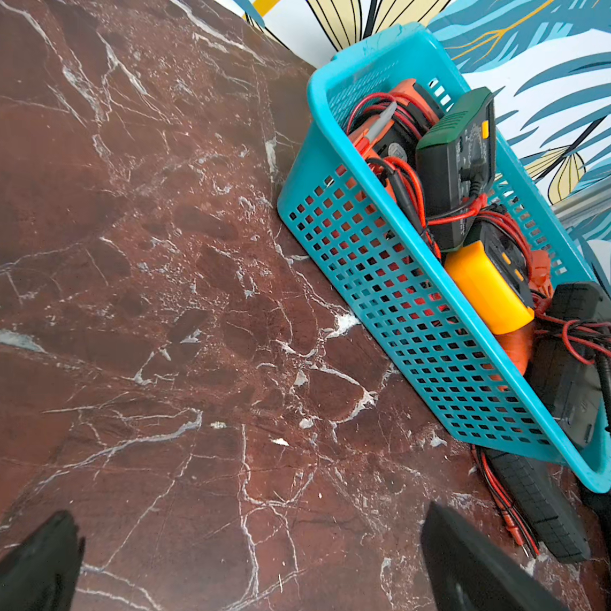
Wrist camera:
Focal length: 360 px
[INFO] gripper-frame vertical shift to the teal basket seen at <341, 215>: Up: 3.1 centimeters.
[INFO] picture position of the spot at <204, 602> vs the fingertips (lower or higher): Lower.
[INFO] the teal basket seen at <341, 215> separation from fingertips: 22.2 centimeters.
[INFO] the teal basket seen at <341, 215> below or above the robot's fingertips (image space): Above.
